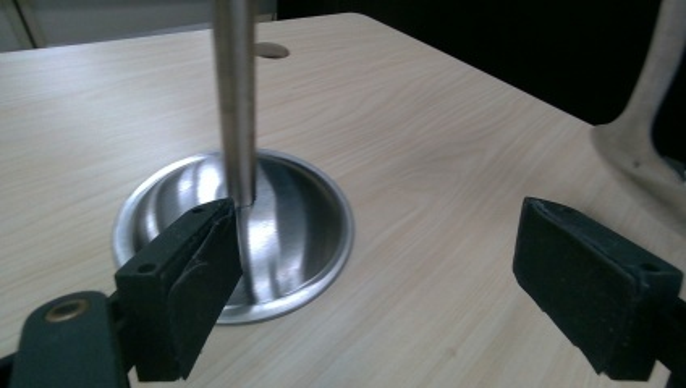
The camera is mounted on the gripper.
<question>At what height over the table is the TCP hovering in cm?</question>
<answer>10.3 cm.</answer>
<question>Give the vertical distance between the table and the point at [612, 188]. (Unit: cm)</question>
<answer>0.0 cm.</answer>
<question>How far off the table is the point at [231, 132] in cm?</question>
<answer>7.4 cm.</answer>
